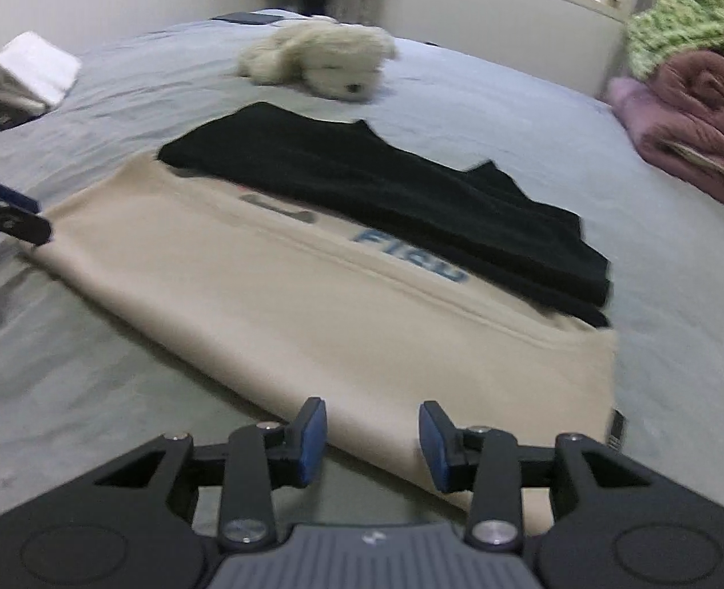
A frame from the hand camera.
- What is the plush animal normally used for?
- It is normally used as a soft toy for play, cuddling or decoration.
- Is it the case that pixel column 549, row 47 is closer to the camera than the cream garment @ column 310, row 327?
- No
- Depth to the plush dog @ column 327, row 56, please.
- 0.553 m
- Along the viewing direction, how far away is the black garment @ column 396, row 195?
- 0.336 m
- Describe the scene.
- A cream garment with printed lettering lies folded on a grey sheet, with a black garment just behind it. A white plush animal rests farther back, and bundled purple and green textiles sit at the right. Dark gripper jaws with blue tips reach in from the bottom, and part of another dark and blue device shows at the left edge.
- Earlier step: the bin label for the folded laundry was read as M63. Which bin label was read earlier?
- M63
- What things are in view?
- A folded cream garment with printing, a black garment, a white plush animal, a white cloth, rolled purple and green textiles, and gripper parts are in view on a grey sheet.
